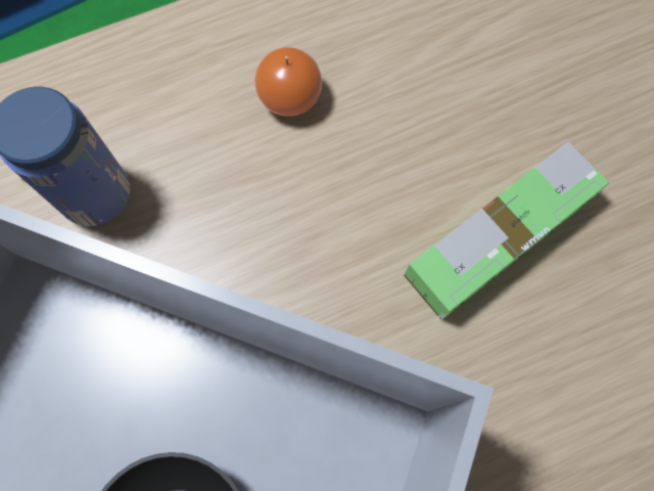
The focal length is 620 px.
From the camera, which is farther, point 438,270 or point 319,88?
point 319,88

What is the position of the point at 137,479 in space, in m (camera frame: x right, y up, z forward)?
(-0.145, -0.179, 0.479)

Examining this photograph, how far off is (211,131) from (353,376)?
27.3 centimetres

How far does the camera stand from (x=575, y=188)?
541 millimetres

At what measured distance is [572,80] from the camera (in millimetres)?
618

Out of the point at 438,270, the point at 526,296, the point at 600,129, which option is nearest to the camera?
the point at 438,270

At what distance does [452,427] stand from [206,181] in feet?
1.047

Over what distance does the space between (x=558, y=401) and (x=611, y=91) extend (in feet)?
1.013

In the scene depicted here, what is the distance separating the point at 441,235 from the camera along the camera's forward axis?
56.8 centimetres

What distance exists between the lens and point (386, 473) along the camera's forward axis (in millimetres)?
503

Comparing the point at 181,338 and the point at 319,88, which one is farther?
the point at 319,88

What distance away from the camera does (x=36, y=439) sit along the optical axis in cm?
50.8

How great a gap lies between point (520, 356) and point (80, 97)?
47.6 centimetres

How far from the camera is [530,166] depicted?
0.590 metres

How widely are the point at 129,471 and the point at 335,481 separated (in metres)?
0.160

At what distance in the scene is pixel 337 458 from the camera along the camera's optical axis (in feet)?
1.659

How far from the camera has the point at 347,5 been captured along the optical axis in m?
0.642

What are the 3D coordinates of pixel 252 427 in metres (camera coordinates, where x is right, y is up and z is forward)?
(-0.061, -0.149, 0.512)

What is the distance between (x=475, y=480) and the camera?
0.505m

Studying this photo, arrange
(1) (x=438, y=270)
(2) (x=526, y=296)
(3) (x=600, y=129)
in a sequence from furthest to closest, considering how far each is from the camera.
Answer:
(3) (x=600, y=129)
(2) (x=526, y=296)
(1) (x=438, y=270)

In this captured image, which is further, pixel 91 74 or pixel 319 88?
pixel 91 74

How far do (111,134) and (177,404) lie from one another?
262 mm

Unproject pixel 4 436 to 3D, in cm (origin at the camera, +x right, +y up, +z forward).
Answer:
(-26.2, -15.5, 50.8)
